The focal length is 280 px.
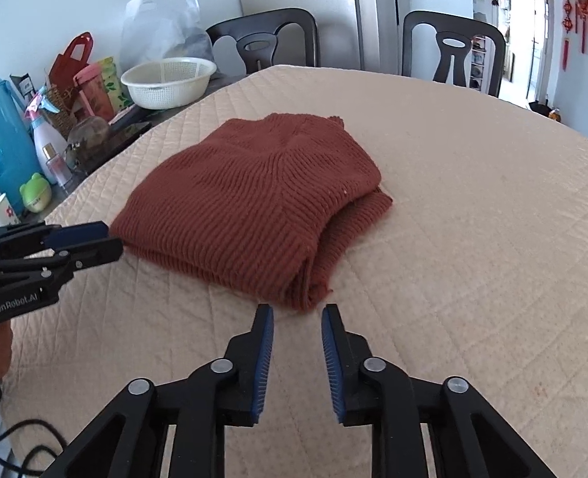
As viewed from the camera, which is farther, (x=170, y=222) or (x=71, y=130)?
(x=71, y=130)

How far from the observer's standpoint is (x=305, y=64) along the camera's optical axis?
68.9 centimetres

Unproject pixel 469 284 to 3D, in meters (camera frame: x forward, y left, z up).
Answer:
(0.140, -0.106, -0.027)

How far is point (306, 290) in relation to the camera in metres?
0.140

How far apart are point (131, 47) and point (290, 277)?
0.860 metres

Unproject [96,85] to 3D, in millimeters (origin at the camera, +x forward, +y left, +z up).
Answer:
(496, 517, 405)

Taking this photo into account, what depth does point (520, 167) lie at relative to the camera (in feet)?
0.719

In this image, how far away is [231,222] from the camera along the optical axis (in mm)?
151

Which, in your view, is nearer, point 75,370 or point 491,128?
point 75,370

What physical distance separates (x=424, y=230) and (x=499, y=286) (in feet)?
0.215

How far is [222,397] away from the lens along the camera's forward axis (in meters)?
0.066

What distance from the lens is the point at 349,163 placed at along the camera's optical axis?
0.196 metres

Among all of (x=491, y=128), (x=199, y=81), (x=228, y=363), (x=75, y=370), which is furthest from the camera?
(x=199, y=81)

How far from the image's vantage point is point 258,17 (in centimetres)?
62.5

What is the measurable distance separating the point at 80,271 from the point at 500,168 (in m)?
0.421

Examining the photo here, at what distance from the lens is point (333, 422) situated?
0.102 m

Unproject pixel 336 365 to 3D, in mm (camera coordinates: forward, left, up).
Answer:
(81, -14, -40)

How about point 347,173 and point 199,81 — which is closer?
point 347,173

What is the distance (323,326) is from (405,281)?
0.069 m

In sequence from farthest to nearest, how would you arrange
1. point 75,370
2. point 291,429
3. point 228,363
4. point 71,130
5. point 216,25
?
1. point 216,25
2. point 71,130
3. point 75,370
4. point 291,429
5. point 228,363

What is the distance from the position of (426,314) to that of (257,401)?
105 millimetres

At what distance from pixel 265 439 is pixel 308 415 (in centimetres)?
2.3

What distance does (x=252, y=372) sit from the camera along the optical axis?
0.075 meters
